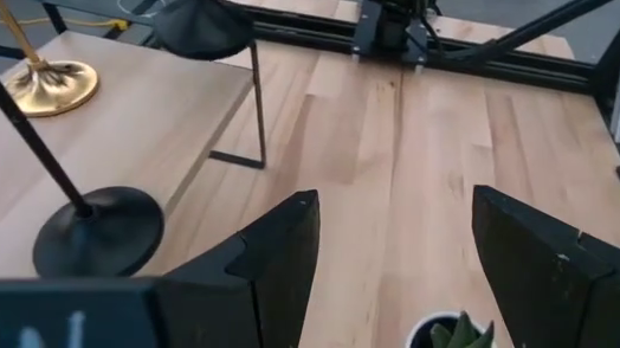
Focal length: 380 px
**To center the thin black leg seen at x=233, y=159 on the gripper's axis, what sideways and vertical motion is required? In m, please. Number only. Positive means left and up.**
[+0.171, -0.129]

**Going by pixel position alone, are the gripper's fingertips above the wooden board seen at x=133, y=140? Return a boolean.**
false

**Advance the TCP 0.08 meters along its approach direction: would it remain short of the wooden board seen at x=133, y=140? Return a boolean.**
true

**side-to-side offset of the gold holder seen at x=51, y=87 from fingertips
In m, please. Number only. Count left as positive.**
+0.256

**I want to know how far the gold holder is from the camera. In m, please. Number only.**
0.298

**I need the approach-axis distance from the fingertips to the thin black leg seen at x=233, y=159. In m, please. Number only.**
0.335

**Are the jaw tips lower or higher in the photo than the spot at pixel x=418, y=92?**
lower

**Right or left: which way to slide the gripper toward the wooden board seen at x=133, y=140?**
left

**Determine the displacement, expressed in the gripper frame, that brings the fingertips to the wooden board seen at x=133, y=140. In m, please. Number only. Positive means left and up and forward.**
[+0.186, -0.045, +0.174]

